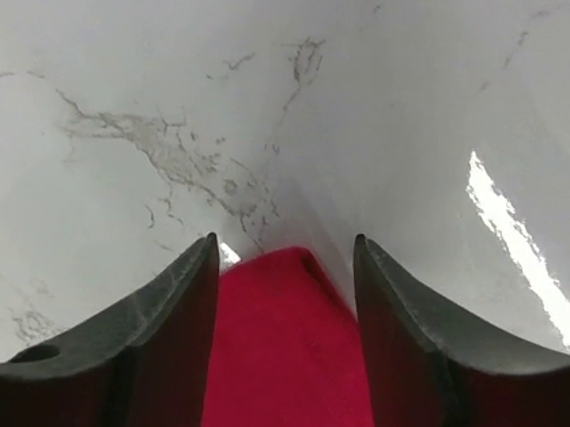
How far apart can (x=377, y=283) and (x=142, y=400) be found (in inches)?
2.18

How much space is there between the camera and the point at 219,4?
0.14m

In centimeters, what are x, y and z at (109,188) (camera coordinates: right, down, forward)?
(-5.4, -0.8, 16.6)

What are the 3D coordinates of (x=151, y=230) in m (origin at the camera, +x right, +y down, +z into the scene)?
(-0.041, 0.005, 0.167)

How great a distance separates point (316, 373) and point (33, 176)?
109mm

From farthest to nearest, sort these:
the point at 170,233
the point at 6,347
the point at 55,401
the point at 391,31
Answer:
1. the point at 6,347
2. the point at 170,233
3. the point at 391,31
4. the point at 55,401

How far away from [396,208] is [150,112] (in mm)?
77

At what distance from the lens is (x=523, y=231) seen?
144 mm

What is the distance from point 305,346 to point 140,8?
0.11 m

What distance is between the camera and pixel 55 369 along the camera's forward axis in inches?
2.59

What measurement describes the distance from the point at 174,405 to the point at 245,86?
0.09 m

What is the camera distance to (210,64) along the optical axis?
148 mm

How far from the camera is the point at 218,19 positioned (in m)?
0.14

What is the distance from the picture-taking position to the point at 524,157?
0.454 feet

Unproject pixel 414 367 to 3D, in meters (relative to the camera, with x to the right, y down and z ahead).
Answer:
(0.019, 0.023, 0.081)

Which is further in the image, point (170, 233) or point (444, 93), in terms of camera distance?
point (170, 233)

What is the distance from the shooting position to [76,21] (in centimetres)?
15.2

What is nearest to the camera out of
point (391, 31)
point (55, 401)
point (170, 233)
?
point (55, 401)

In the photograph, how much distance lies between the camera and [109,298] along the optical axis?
0.18 meters

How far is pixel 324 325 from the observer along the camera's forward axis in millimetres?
160

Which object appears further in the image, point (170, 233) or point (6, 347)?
point (6, 347)

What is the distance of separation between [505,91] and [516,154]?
0.02m

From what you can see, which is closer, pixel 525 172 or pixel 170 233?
pixel 525 172
